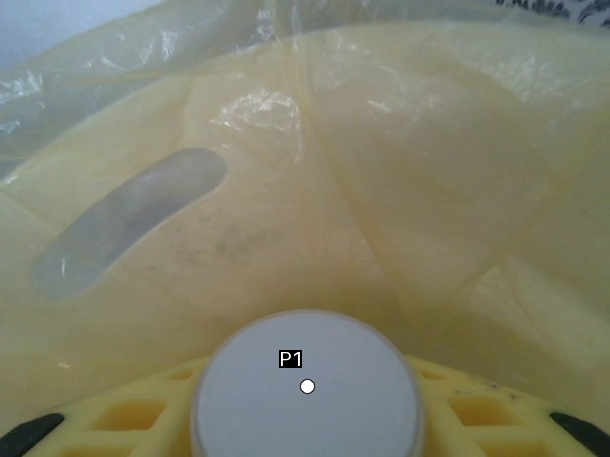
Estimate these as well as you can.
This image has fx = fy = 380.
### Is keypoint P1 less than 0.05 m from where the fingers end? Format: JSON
{"estimate": true}

